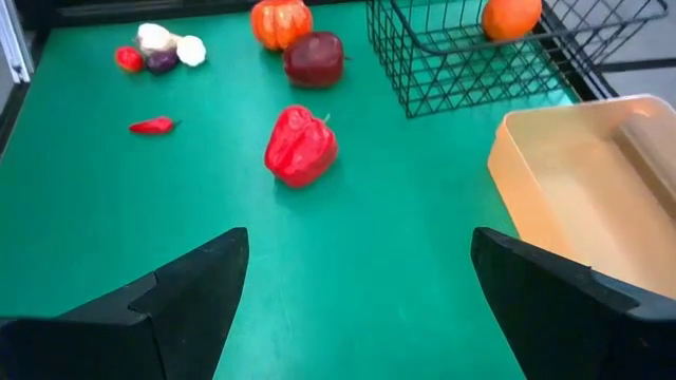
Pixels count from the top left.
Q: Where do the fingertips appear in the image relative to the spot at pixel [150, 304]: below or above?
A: The fingertips appear above the spot at pixel [150, 304] in the image.
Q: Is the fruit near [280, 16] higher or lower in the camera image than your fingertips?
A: The fruit near [280, 16] is higher in the camera image.
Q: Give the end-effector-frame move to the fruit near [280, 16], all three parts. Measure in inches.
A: Move 3.2 in to the left, 4.2 in up and 15.2 in forward.
